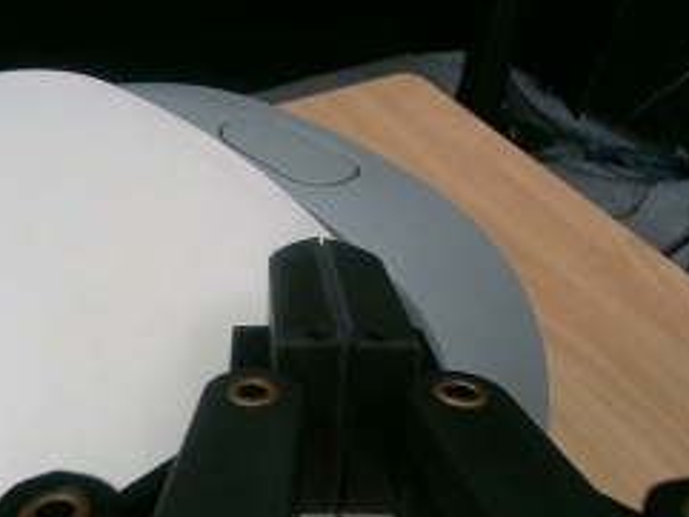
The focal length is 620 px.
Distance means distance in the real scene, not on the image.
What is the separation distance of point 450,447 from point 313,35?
1600 mm

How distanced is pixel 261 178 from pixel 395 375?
8.7cm

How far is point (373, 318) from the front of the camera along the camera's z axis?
3.34 inches

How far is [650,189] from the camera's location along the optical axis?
1631 millimetres

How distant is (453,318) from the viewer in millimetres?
125

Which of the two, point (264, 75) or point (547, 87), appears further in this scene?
point (547, 87)

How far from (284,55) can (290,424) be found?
1.585m

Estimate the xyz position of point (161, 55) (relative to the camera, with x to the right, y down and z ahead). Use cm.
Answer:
(-42.1, -46.7, 138.9)

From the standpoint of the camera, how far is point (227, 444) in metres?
0.063

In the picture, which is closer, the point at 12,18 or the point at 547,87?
the point at 12,18

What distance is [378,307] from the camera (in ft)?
0.288

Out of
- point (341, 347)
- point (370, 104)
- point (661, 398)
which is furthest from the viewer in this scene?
point (370, 104)

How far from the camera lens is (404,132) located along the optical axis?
637 mm

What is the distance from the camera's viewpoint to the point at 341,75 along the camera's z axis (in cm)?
167.7

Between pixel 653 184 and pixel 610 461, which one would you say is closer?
pixel 610 461

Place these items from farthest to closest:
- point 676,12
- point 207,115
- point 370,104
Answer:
point 676,12
point 370,104
point 207,115

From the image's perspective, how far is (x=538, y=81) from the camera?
1.717 meters

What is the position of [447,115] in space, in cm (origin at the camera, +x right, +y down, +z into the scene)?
(10.3, -14.7, 66.4)

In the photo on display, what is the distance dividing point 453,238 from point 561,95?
165.6cm

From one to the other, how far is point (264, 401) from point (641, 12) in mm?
1679

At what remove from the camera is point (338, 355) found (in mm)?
79

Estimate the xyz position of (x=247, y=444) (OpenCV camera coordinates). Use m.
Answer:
(-0.010, 0.019, 0.063)

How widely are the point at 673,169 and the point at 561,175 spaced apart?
262 millimetres
